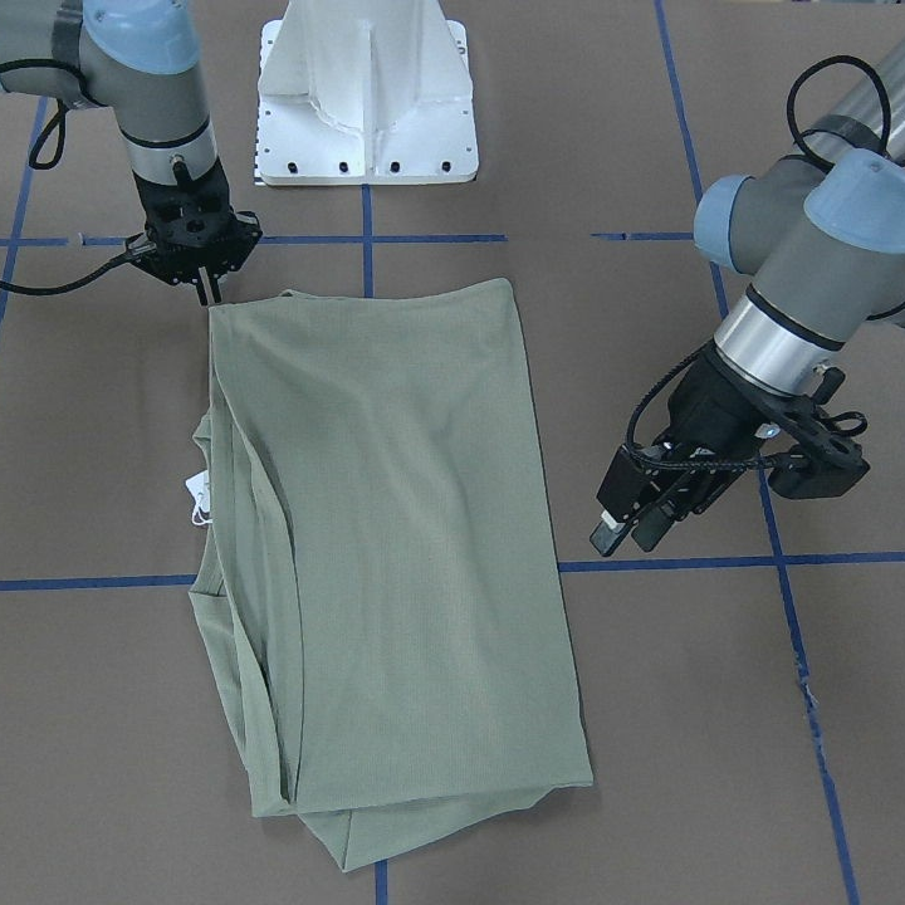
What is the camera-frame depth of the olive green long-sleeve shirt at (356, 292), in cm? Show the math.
Opposite edges: (210, 306), (503, 279)
Actual size ≈ 31.9 cm
Size in pixels = √((503 − 210)² + (306 − 279)²) = 294 px
Focal length ≈ 870 px
Distance from the camera = focal length × actual size ÷ size in pixels = 870 × 31.9 ÷ 294 = 94.4 cm
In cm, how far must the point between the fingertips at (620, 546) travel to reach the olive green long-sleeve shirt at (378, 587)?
23.6
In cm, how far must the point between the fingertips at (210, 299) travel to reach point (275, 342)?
8.4
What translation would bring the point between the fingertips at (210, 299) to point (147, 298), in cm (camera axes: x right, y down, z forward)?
-7.9, -0.9, 3.9
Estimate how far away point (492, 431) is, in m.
0.90
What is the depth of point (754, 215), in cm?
69.2
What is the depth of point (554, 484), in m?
0.88
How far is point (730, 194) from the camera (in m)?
0.71
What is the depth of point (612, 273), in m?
1.00
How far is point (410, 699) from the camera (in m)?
0.78
